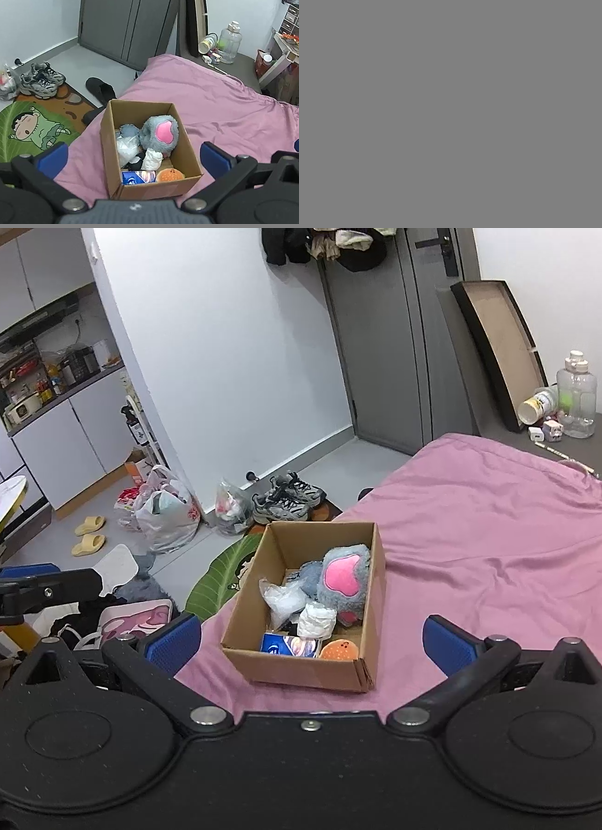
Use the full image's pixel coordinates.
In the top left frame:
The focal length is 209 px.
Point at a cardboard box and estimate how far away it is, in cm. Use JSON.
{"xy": [109, 131], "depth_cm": 41.6}
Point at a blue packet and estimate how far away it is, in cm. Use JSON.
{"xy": [137, 177], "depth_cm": 39.5}
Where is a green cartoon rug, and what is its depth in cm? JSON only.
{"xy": [25, 131], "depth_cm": 98.3}
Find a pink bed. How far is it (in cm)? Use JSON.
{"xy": [235, 109], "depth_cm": 66.9}
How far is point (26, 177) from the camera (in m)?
0.07
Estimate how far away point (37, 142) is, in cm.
95.7
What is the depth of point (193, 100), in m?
0.67
